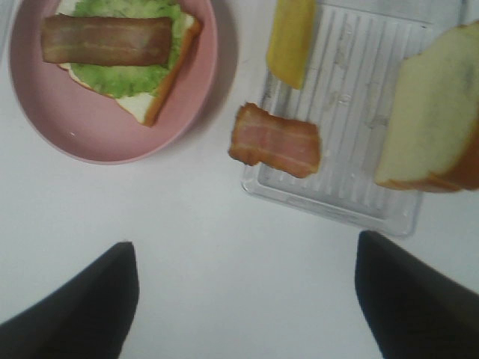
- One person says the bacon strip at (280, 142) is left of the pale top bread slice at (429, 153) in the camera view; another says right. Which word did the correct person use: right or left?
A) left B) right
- A
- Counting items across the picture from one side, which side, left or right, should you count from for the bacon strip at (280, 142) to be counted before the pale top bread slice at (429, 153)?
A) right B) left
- B
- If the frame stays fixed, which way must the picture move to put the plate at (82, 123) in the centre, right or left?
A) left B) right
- B
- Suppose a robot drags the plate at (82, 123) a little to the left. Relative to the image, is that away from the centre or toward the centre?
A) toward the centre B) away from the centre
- B
